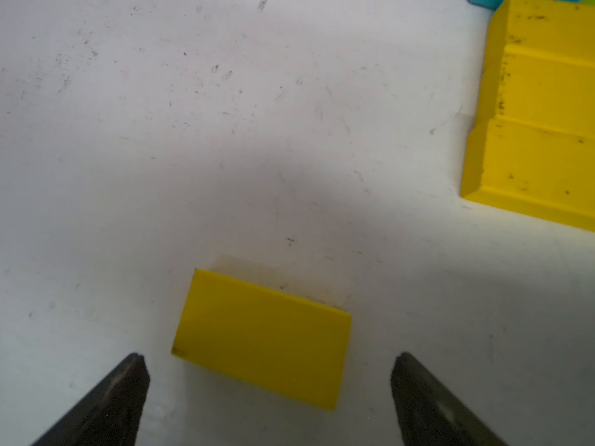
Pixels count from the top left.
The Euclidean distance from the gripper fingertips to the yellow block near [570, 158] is 13.2 centimetres.
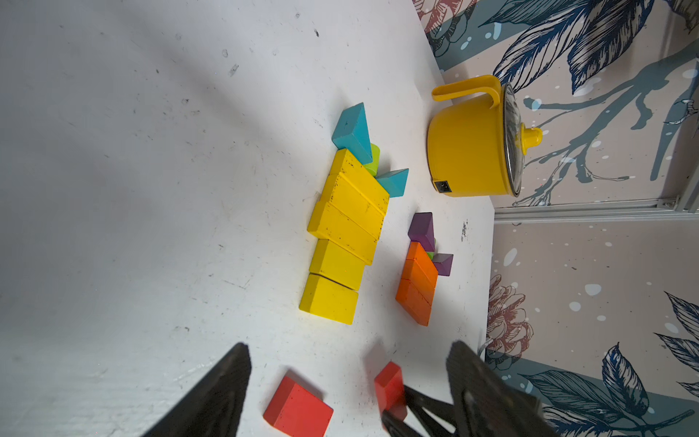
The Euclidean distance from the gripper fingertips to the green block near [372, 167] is 21.5 centimetres.
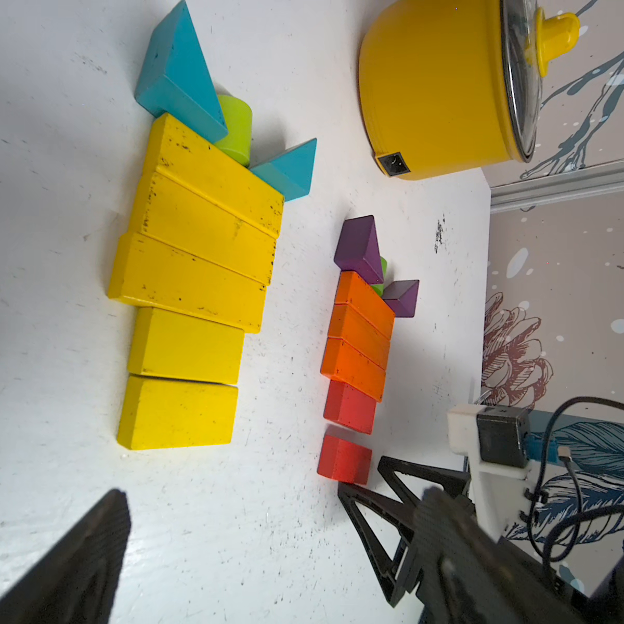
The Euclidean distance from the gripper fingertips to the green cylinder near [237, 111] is 19.1 centimetres.
